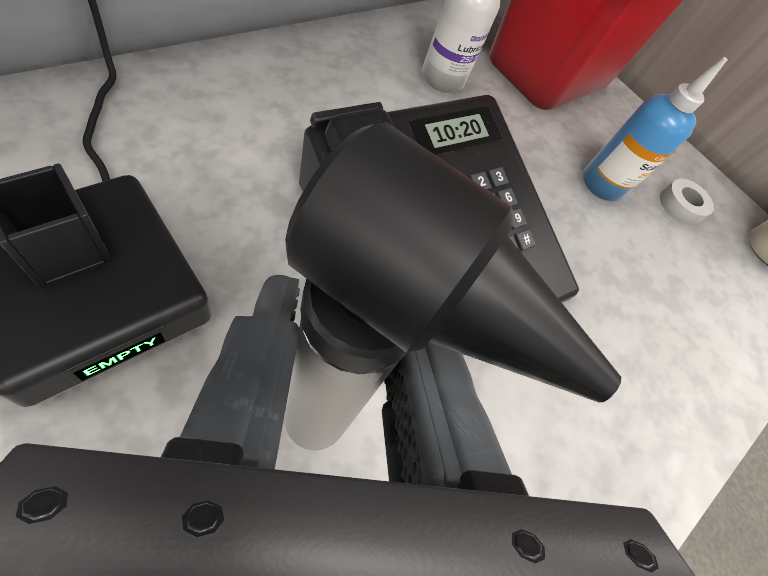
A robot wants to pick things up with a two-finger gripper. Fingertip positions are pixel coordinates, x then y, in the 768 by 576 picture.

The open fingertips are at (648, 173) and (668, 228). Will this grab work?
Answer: No

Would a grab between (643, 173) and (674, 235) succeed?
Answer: No

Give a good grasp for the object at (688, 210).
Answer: [[658, 181], [708, 228]]

